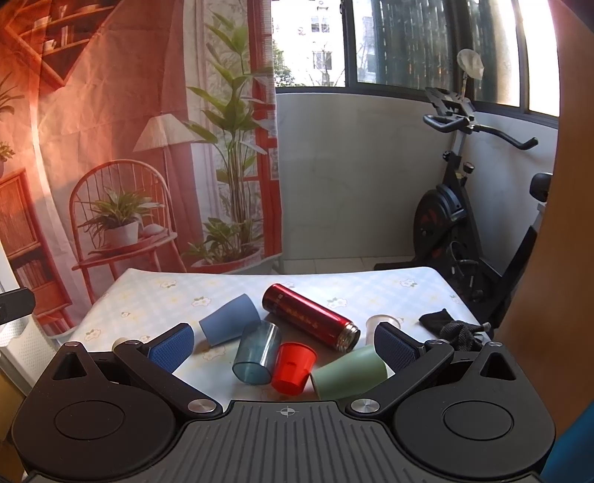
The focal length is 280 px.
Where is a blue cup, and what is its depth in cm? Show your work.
Position in the image: (229, 320)
Edge pixels: (205, 337), (255, 307)
Span in the image = sqrt((255 - 205)^2 + (337 - 307)^2) = 58 px
Real span ≈ 10.6 cm
Depth = focal length * real span / span in the image = 280 * 10.6 / 58 = 51.2 cm
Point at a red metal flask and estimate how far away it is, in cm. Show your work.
Position in the image: (310, 316)
Edge pixels: (303, 331), (318, 304)
Span in the image = sqrt((318 - 303)^2 + (331 - 304)^2) = 31 px
Real span ≈ 5.7 cm
Depth = focal length * real span / span in the image = 280 * 5.7 / 31 = 51.5 cm
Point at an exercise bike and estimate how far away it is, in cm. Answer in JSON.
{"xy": [468, 223], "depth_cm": 98.4}
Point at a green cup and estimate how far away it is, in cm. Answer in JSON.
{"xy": [349, 374], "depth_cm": 36.6}
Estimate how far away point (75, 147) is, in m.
0.699
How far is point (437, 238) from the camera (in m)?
1.184
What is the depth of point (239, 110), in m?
0.991
